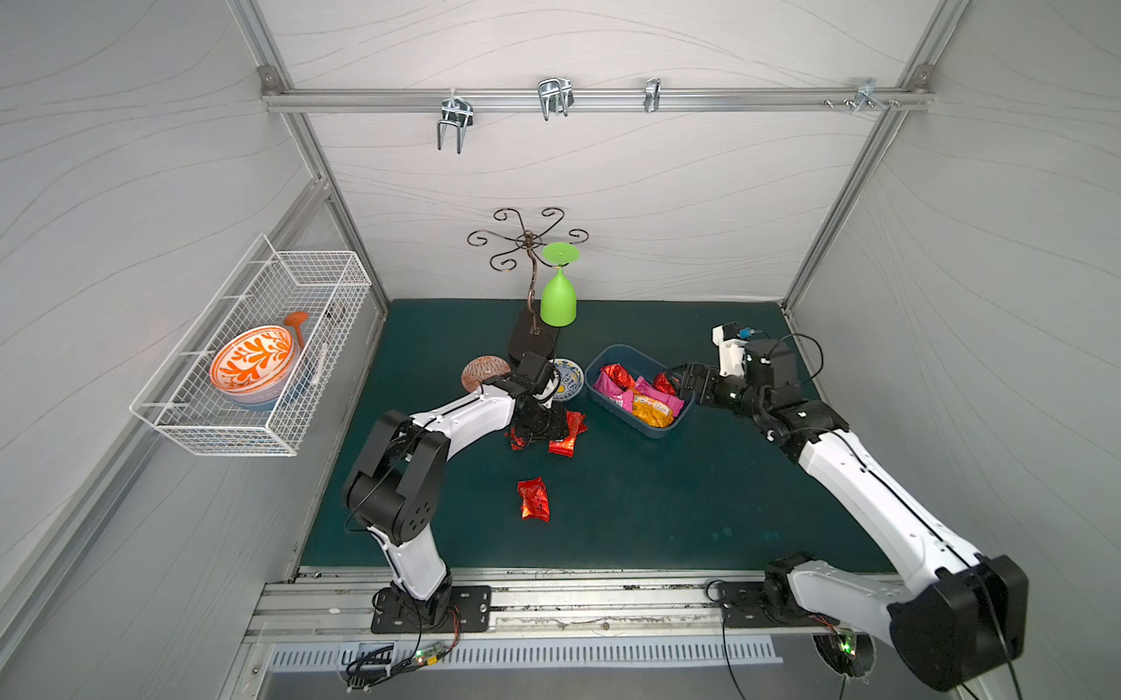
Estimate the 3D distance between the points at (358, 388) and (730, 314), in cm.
103.7
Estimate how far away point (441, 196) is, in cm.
101.6
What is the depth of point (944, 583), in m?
0.397
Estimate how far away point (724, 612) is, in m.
0.745
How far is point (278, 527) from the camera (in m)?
0.811
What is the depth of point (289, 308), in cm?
79.1
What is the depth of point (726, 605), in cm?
74.9
